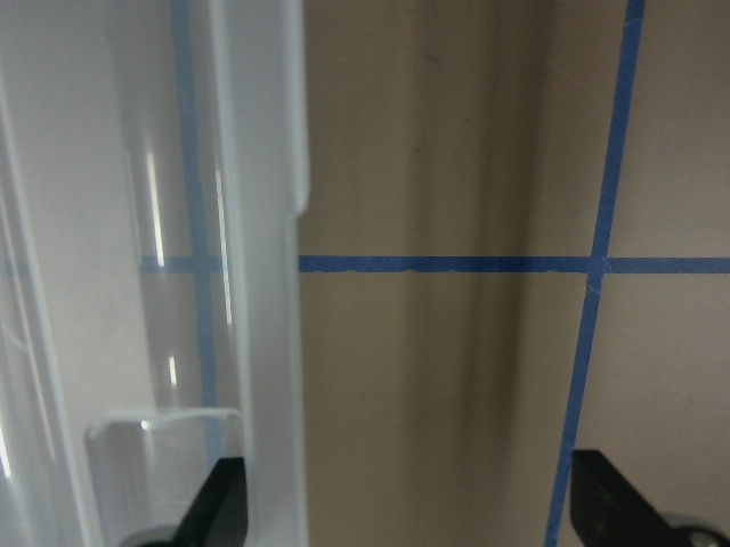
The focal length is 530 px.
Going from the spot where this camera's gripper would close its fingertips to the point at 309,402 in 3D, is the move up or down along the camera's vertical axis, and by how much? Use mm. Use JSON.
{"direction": "down", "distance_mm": 26}

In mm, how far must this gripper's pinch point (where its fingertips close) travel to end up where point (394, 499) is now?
232

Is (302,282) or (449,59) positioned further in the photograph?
(302,282)

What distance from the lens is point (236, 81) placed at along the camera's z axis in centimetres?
28.0

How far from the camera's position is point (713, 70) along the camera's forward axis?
293mm

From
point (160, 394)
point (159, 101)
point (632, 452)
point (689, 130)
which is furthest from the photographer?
point (632, 452)

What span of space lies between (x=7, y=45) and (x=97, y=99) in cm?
4.9

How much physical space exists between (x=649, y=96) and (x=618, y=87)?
0.063ft

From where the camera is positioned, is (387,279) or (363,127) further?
(387,279)

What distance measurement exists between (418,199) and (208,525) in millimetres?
225

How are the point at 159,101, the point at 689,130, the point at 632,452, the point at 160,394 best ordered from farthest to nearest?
the point at 632,452 → the point at 160,394 → the point at 689,130 → the point at 159,101

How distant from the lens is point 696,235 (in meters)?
0.322

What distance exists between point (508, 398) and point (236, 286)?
18.9 cm

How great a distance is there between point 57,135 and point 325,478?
265 millimetres

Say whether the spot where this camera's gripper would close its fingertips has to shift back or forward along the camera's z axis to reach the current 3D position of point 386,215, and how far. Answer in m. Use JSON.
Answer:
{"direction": "forward", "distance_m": 0.147}

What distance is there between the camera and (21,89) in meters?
0.274

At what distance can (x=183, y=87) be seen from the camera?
279 millimetres

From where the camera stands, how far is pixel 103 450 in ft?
1.121

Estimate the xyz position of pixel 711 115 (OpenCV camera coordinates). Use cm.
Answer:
(19.6, -9.0, 30.1)

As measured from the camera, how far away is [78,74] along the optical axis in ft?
0.899

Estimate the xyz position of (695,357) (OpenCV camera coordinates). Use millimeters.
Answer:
(216, 55, 348)

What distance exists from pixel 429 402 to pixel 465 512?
0.309ft

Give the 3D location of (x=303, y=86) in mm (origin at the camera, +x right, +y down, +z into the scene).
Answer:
(-34, -100, 283)

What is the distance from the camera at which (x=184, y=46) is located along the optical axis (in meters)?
0.273

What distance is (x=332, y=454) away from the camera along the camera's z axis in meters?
0.354

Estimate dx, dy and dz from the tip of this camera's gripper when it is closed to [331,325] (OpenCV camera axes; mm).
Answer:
(-34, -26, 166)

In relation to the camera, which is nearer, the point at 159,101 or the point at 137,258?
the point at 159,101
